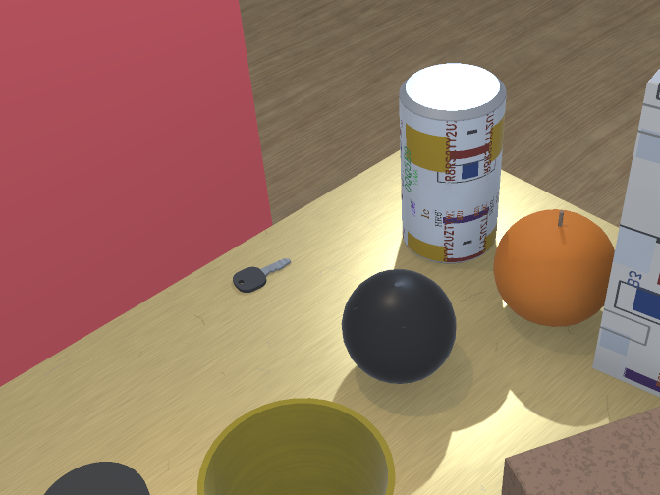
<question>Find the distance between the can at pixel column 451, row 161 and the camera. (in cm)</question>
<answer>51.7 cm</answer>
<question>Is the ball at pixel column 399, row 326 in excess of 20 cm from the lens? Yes or no?</question>
<answer>yes</answer>
<question>In terms of depth, which comes first from the camera: the key at pixel column 256, row 276 or the spot at column 250, row 486?</question>
<answer>the spot at column 250, row 486</answer>
<question>Which sits closer to the camera, the spot at column 342, row 414 or the spot at column 393, row 349, in this frame?</question>
<answer>the spot at column 342, row 414</answer>
<question>camera to the spot at column 646, row 382 distance pls
(in cm)</question>
<answer>47.7 cm</answer>
